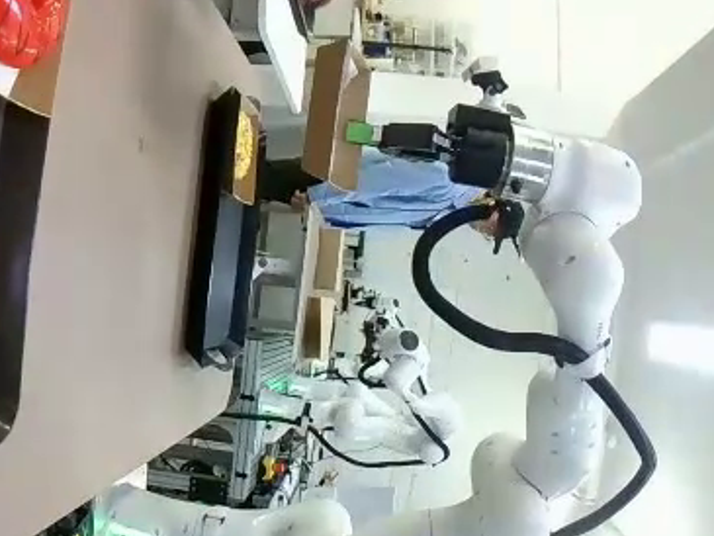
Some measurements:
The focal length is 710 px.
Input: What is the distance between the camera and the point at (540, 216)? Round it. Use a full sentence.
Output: Seen from the camera, the point at (540, 216) lies at a depth of 0.8 m.
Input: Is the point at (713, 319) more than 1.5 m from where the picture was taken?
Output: yes
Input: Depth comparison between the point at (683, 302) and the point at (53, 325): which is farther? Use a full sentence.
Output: Looking at the point at (683, 302) and the point at (53, 325), the one further back is the point at (683, 302).
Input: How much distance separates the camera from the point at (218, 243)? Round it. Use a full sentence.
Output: The range from the camera to the point at (218, 243) is 1.0 m.
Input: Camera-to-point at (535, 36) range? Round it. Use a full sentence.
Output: The point at (535, 36) is at a depth of 4.9 m.
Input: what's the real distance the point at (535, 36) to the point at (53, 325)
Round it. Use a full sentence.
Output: In the real scene, the point at (535, 36) and the point at (53, 325) are separated by 4.9 m, point to point.
